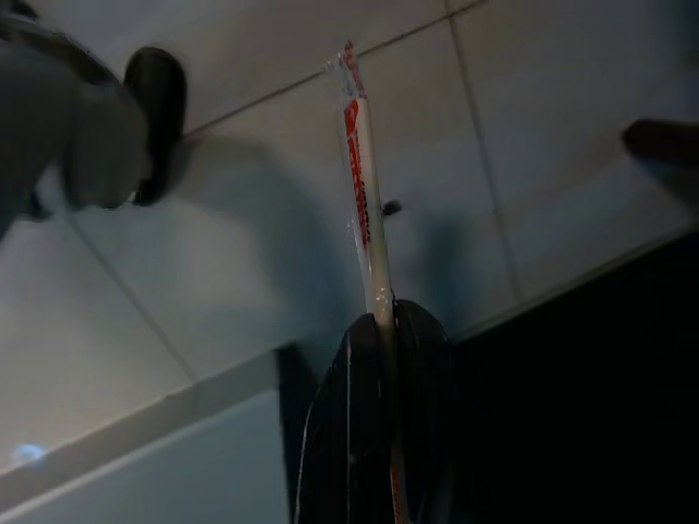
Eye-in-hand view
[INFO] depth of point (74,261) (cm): 63.7
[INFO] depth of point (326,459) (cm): 6.8
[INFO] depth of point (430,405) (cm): 7.4
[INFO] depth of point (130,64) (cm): 56.8
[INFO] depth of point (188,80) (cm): 58.9
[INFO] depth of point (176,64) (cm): 58.1
